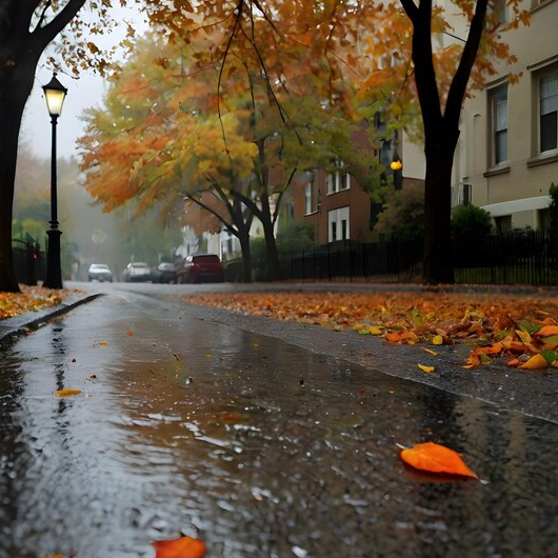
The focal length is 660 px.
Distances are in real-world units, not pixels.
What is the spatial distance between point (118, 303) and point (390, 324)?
8236 millimetres

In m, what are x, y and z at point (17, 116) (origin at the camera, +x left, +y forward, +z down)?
(4.94, 12.58, -3.07)

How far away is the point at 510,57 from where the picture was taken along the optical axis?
17015 mm

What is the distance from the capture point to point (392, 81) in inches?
625

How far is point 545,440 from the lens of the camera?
8.06ft

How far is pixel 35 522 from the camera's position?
1.65 m

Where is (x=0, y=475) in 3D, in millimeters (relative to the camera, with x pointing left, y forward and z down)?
(867, 2039, 611)

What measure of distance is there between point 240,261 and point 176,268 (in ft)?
19.2

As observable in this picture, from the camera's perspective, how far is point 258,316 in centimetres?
973

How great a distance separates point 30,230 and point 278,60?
47.2m

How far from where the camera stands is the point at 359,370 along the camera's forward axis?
13.9 ft

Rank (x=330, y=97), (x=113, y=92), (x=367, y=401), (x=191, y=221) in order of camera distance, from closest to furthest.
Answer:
(x=367, y=401), (x=330, y=97), (x=113, y=92), (x=191, y=221)

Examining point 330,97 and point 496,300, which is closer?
point 496,300

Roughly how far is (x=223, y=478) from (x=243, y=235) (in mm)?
33061

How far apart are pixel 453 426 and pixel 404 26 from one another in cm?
1441

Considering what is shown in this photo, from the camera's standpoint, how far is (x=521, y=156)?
19.1 m

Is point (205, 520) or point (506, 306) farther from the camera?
point (506, 306)

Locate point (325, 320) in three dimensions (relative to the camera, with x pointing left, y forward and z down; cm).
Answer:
(-58, 815, 51)

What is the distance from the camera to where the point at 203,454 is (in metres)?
2.25

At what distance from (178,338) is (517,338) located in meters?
3.17

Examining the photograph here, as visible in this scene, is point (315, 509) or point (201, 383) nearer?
point (315, 509)

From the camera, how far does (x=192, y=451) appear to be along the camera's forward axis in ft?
7.53

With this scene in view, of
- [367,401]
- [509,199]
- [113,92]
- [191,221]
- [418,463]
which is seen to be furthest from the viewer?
[191,221]
